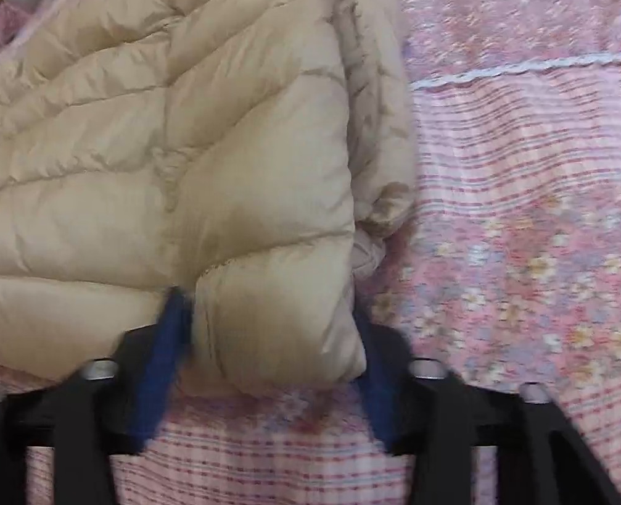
distance from camera to the spot at (386, 178) in inches? Reply in plain English.
I'd say 5.1 in.

what is distance of the spot at (298, 444) to the camera
In inches, please. Reply in plain English.
Roughly 5.2 in.

If I'm looking through this camera, how far away is the spot at (261, 186) in inches? Reply in plain English.
About 3.9 in.

Given the spot at (134, 399) and the spot at (473, 238), return the one closer to the camera. Reply in plain English.
That would be the spot at (134, 399).

What's the camera's distance to the spot at (156, 298) in inches? Reply in plain English.
That's 4.9 in.

What's the camera's distance to the spot at (204, 445) in inches? Reply in plain English.
Its depth is about 5.6 in.

Distance between the spot at (156, 298) and the spot at (386, 178) please
In inches, please. Reply in plain English.
Estimated: 3.5 in.

